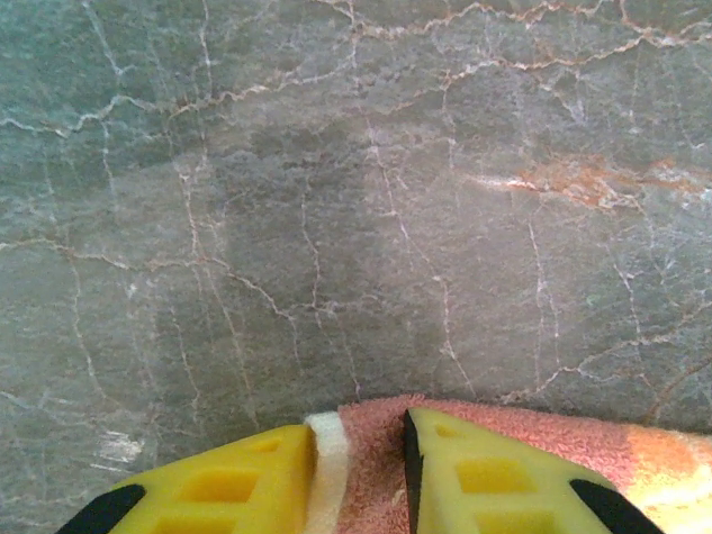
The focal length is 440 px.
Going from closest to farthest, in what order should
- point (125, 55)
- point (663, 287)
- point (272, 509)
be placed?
1. point (272, 509)
2. point (125, 55)
3. point (663, 287)

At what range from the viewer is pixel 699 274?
0.10 meters

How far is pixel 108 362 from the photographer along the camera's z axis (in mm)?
86

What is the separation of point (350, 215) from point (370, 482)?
0.06 meters

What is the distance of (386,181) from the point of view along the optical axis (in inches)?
3.48

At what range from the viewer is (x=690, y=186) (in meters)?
0.10

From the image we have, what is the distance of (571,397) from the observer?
10.3 centimetres

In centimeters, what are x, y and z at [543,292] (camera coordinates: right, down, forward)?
(4.1, 0.6, 9.8)

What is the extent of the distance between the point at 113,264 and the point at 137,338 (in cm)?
1.5

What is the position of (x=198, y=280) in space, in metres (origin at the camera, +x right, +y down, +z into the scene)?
(-0.031, 0.003, 0.086)

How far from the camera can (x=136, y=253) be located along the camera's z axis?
0.08 metres

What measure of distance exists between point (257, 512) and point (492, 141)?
0.08 m

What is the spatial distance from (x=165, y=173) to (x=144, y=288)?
0.88 inches

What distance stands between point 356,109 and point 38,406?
85 mm

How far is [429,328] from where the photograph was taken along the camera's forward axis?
0.312 feet

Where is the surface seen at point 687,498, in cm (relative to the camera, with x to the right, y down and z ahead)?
(8.0, 5.6, 10.6)

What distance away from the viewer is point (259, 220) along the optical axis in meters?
0.09

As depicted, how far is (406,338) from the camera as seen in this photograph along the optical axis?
0.10 m

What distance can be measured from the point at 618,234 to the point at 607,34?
0.136 feet

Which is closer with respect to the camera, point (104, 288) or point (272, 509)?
point (272, 509)

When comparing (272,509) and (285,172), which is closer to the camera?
(272,509)

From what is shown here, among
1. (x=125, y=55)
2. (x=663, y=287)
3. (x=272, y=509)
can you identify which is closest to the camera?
(x=272, y=509)
